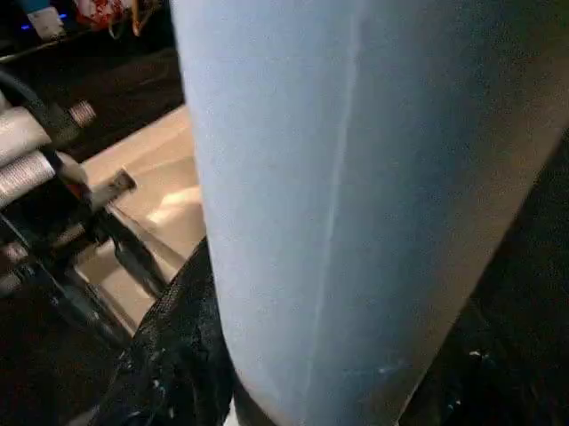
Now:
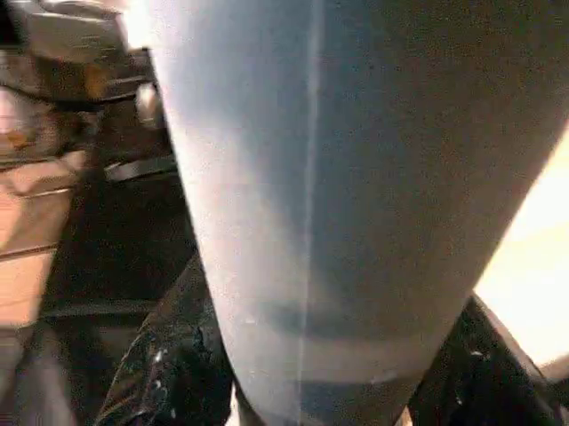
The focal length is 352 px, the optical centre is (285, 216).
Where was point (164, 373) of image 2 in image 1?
on the gripper
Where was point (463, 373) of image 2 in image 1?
on the gripper
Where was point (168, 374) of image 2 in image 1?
on the gripper
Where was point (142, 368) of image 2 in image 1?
on the gripper
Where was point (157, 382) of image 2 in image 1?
on the gripper
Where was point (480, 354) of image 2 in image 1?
on the gripper
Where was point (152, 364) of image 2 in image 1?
on the gripper
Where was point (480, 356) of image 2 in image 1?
on the gripper
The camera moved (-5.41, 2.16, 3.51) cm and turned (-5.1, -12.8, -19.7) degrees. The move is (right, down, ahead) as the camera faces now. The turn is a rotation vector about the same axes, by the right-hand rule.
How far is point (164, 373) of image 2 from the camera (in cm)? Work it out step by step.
In image 1: it moves with the camera, so can't triangulate
Depth ≈ 6.5 cm
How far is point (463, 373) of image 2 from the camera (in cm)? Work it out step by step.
In image 1: it moves with the camera, so can't triangulate
Depth ≈ 7.2 cm
